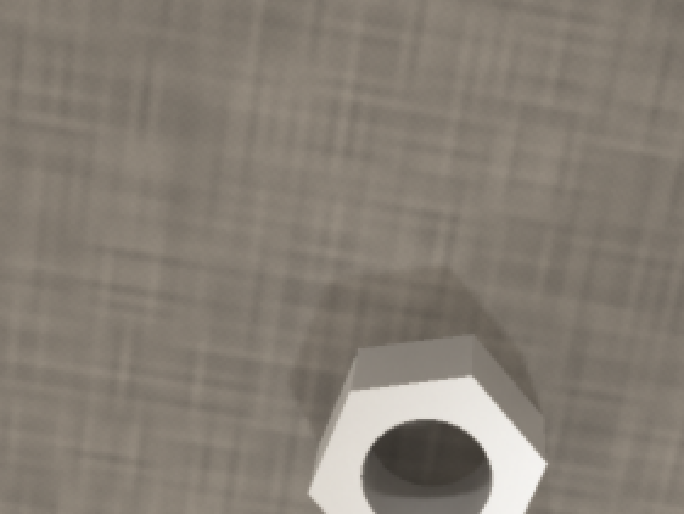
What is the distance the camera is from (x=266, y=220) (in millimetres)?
207

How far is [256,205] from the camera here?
0.678ft

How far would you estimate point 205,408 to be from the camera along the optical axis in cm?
21.7

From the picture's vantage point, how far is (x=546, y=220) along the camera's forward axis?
0.204 m
